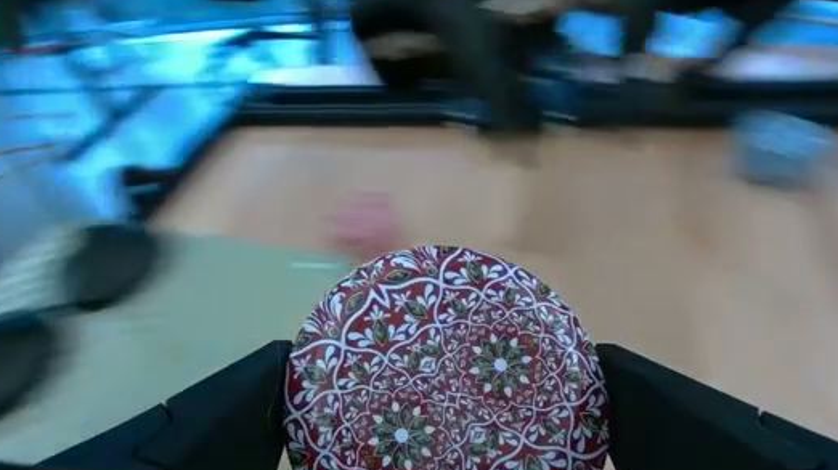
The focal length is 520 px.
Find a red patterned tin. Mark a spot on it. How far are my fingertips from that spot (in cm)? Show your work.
Where the fingertips would meet: pixel (441, 365), depth ≈ 11.0 cm
Red patterned tin: pixel (447, 401), depth ≈ 9.2 cm
Ahead = object depth − fingertip depth = 9.2 − 11.0 = -1.8 cm
Right of the fingertips ≈ -0.1 cm
Down from the fingertips ≈ 0.3 cm
Distance = √(ahead² + right² + down²) = √((-1.8)² + (-0.1)² + 0.3²) = 1.8 cm
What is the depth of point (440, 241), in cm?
47.7
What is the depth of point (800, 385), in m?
0.33
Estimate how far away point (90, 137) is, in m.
2.70
